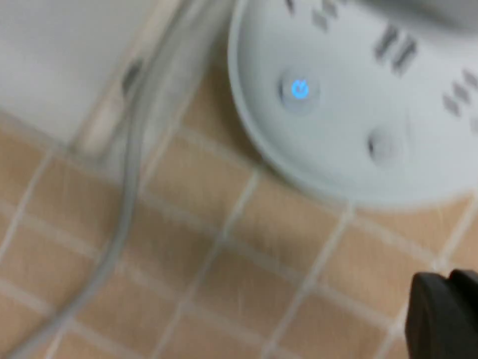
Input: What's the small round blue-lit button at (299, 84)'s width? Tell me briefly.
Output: It's about 1.6 centimetres across.
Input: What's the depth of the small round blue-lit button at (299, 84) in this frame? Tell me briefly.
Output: Its depth is about 18.4 centimetres.
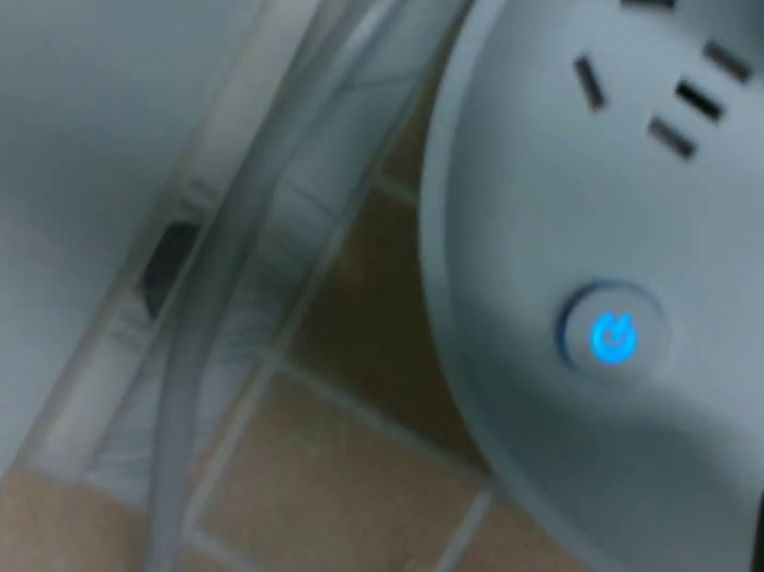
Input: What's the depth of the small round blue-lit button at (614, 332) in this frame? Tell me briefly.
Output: Its depth is about 15.0 centimetres.
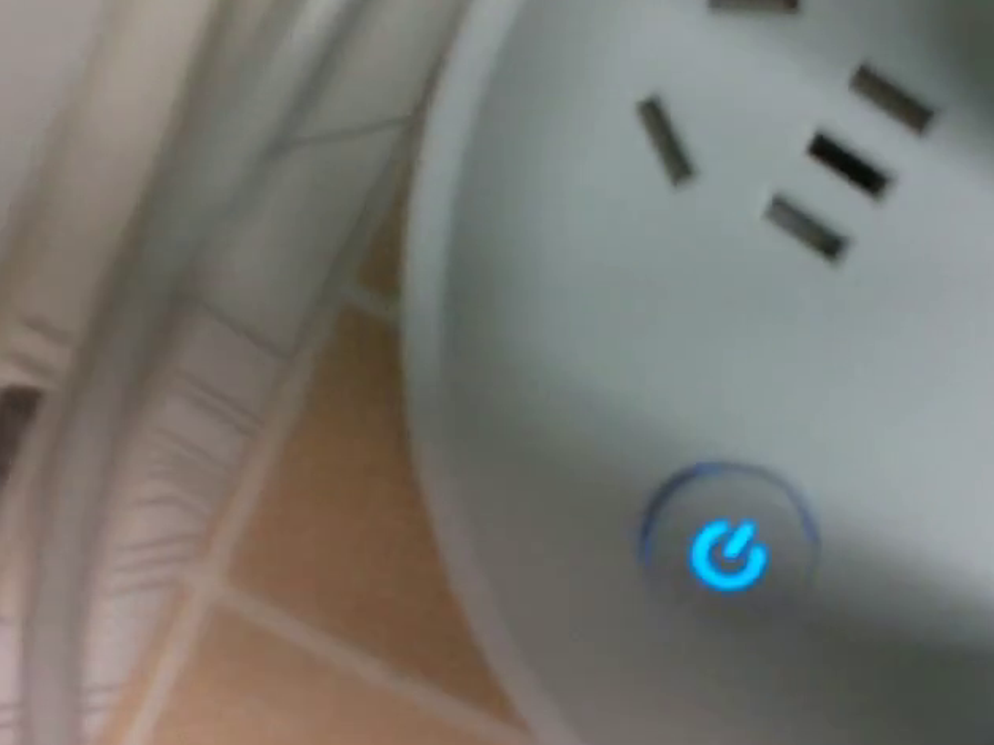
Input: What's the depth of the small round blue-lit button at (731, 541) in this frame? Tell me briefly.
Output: Its depth is about 13.3 centimetres.
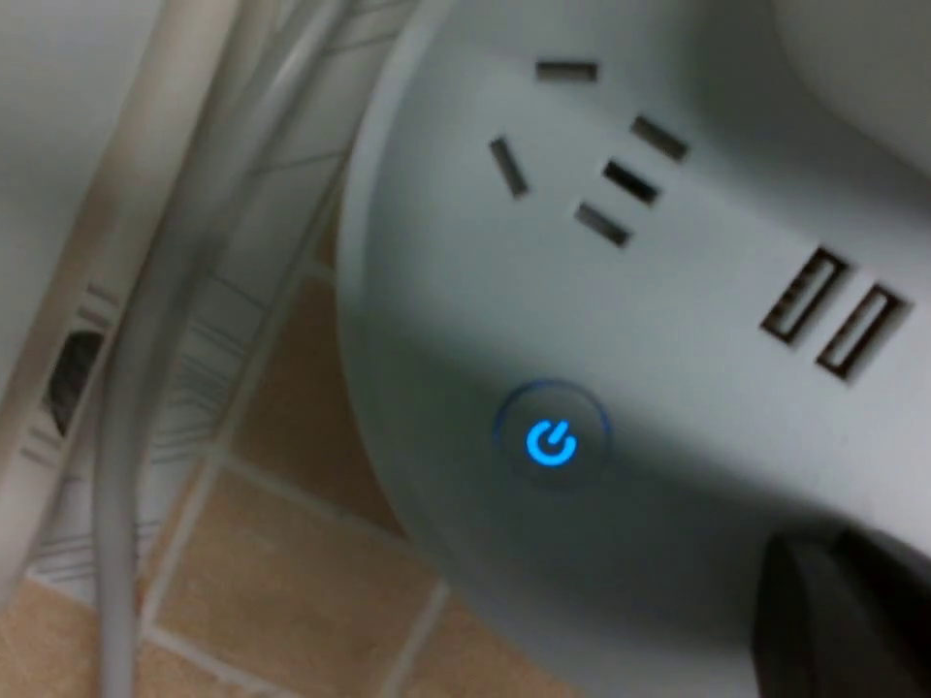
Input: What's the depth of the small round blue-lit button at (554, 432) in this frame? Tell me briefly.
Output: Its depth is about 12.2 centimetres.
